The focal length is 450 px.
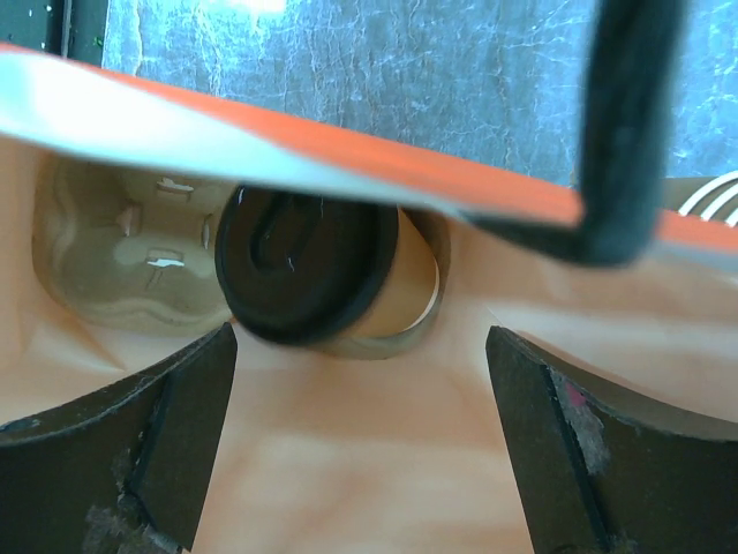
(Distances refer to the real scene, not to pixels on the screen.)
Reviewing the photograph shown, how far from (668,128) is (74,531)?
0.37 m

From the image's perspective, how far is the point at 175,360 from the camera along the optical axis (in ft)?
0.38

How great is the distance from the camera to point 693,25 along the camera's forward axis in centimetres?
28.7

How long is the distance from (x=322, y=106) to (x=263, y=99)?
34 mm

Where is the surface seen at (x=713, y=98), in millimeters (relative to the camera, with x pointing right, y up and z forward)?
(236, 122, 304)

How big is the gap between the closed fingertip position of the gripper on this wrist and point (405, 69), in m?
0.19

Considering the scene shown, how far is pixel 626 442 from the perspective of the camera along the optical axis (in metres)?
0.07

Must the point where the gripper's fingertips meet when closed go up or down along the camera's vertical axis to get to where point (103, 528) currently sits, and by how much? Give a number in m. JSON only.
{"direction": "down", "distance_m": 0.021}

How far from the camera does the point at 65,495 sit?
0.215 feet

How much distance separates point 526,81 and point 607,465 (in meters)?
0.26

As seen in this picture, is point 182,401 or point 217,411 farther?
point 217,411

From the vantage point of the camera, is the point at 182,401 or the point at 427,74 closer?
the point at 182,401

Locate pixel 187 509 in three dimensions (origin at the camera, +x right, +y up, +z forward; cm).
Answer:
(-4.4, -5.7, 11.0)

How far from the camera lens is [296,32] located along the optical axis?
0.833 feet

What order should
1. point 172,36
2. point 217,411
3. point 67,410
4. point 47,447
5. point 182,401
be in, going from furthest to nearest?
point 172,36 > point 217,411 > point 182,401 > point 67,410 > point 47,447

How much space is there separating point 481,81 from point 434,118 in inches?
1.44

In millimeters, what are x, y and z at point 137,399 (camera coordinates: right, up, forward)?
(-46, -24, 89)

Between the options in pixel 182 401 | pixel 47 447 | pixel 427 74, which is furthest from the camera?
pixel 427 74

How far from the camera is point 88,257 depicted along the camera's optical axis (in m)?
0.25

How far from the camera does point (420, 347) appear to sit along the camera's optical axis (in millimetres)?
287

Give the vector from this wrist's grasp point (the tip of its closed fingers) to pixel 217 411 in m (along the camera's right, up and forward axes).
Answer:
(-0.042, -0.018, -0.018)

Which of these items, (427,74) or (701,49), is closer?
(427,74)

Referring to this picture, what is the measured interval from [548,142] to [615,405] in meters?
0.25

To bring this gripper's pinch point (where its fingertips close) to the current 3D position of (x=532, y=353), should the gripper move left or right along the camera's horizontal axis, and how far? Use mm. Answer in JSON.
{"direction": "right", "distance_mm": 45}

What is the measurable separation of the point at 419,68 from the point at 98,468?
26.2cm

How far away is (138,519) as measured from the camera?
0.09 meters

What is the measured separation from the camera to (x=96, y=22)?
9.43 inches
